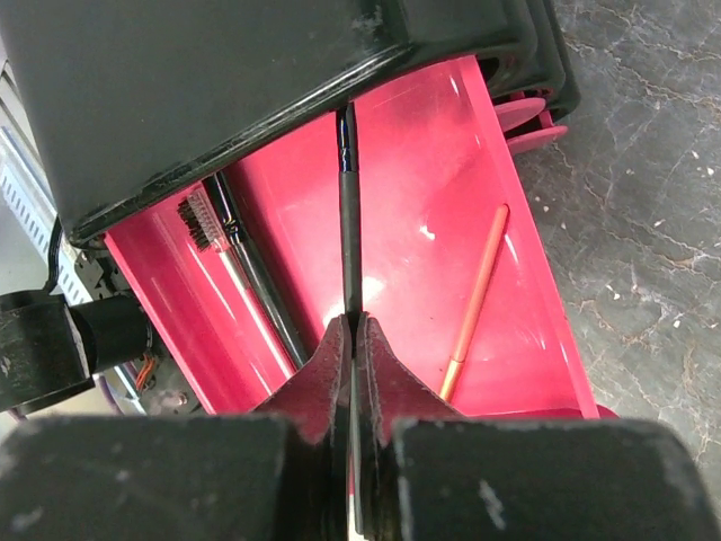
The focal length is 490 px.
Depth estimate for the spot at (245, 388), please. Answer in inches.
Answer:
Depth: 9.8 in.
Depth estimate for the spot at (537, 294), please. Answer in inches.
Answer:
Depth: 6.9 in.
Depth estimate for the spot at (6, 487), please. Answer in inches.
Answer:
Depth: 1.2 in.
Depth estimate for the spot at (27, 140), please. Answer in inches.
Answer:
Depth: 20.3 in.
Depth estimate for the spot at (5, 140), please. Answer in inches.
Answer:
Depth: 21.1 in.
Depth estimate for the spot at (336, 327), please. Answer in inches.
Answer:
Depth: 5.2 in.
